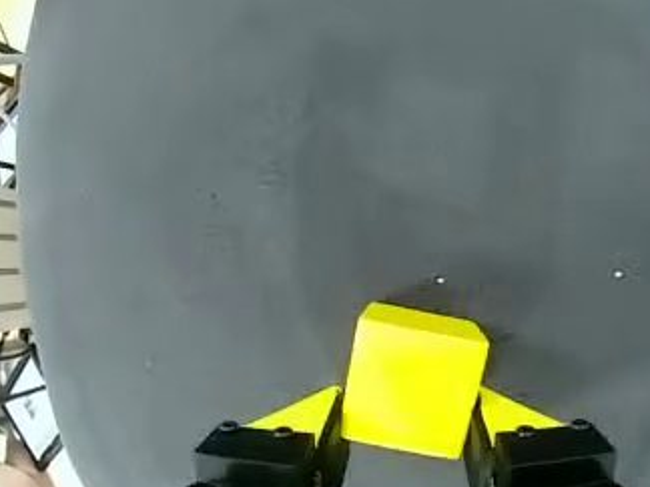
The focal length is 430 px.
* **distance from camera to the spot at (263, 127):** 13.1 centimeters.
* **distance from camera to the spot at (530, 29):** 11.2 centimeters.
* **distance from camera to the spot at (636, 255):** 10.3 centimeters.
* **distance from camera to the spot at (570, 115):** 10.9 centimeters.
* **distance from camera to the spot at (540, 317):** 11.0 centimeters.
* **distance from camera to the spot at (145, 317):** 14.1 centimeters.
